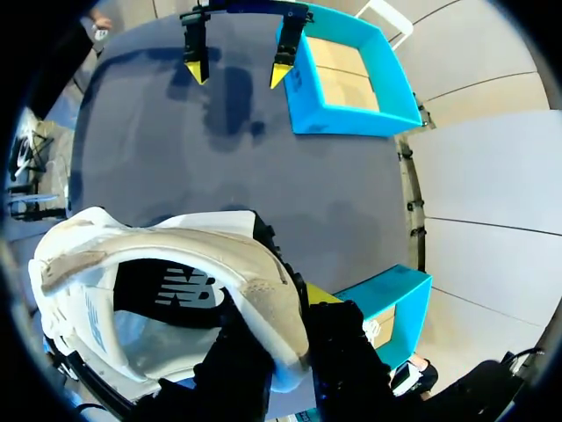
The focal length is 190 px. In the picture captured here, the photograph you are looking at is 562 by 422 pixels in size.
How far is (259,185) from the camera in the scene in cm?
37.4

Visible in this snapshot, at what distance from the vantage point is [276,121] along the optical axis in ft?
1.22

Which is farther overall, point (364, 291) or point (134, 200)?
point (364, 291)

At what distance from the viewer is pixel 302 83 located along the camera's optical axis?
11.47 inches

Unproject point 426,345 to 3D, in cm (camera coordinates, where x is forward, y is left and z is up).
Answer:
(154.7, -181.6, -176.8)

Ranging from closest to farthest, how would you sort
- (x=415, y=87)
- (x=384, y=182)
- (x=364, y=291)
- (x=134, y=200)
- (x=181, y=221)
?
(x=181, y=221) < (x=134, y=200) < (x=364, y=291) < (x=384, y=182) < (x=415, y=87)

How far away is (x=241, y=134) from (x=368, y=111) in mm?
258

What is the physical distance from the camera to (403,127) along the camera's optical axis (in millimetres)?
365

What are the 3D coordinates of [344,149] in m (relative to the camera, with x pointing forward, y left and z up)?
(0.429, -0.129, 0.168)

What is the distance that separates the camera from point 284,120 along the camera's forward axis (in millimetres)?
378

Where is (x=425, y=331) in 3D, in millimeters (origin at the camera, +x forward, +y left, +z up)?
(1604, -1734, -1503)

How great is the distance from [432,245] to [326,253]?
1736mm

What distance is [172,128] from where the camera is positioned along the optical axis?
0.30 meters

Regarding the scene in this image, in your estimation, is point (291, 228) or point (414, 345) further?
point (414, 345)

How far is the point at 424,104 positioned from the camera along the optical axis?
1.51m

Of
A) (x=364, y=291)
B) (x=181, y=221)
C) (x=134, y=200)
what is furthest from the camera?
(x=364, y=291)

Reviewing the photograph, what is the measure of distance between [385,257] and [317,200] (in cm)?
28.9

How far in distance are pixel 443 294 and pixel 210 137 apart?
7.632 ft

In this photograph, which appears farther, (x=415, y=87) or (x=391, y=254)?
(x=415, y=87)

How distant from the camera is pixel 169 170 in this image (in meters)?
0.31

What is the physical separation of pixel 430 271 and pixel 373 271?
172.1 centimetres

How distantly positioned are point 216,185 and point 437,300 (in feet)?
7.67

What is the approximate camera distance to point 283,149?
0.38m
